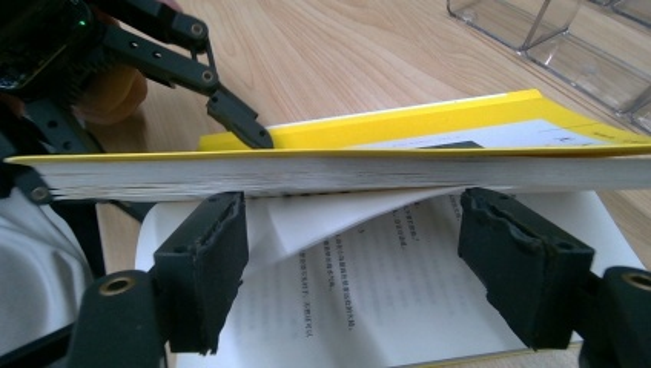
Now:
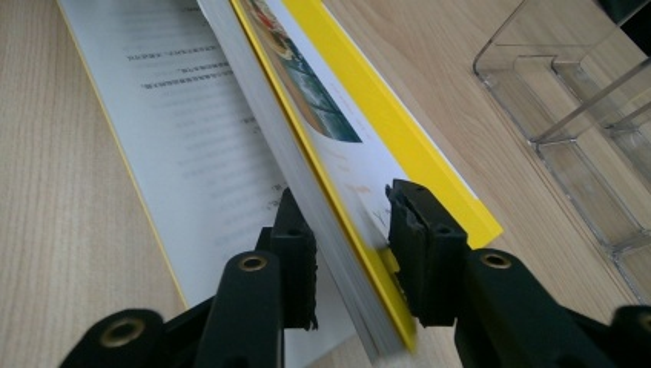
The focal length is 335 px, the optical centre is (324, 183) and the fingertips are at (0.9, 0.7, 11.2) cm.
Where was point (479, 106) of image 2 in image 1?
[464, 41]
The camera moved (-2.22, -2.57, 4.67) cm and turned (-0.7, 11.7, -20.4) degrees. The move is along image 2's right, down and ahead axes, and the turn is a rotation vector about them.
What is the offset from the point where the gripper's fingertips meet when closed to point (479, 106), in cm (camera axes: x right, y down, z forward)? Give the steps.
Match in image 1: (464, 41)
Lens distortion: small
Without the rotation = (464, 41) rotated by (0.7, -11.7, 20.4) degrees = (428, 89)
Disparity in x = 428 − 479 = -51 px
Pixels from centre = 428 − 324 = 104 px
Depth = (focal length × move right − pixels from centre × move ahead) / disparity = (335 × (-2.22) − 104 × 4.67) / (-51) = (-743.7 − 485.68) / (-51) = -1229.38 / (-51) = 24.1 cm
Right of the camera = (x − centre x) × depth / focal length = (479 − 324) × 24.1 / 335 = 11.2 cm
Down from the camera = (y − centre y) × depth / focal length = (106 − 183) × 24.1 / 335 = -5.5 cm
From the fingertips = (right, down, depth) − fingertips = (11.2, -5.5, 24.1) − (0.9, 0.7, 11.2) = (10.3, -6.2, 12.9) cm
Between the fingers? no
